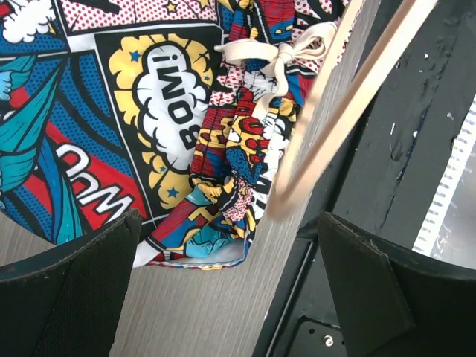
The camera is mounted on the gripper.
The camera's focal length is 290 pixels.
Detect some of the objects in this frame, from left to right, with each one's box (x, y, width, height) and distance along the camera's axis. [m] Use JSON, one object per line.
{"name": "colorful comic print apron", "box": [0, 0, 348, 270], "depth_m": 0.264}
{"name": "beige fabric strap", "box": [215, 22, 122, 98], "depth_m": 0.293}
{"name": "white measuring ruler", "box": [413, 97, 63, 159], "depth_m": 0.328}

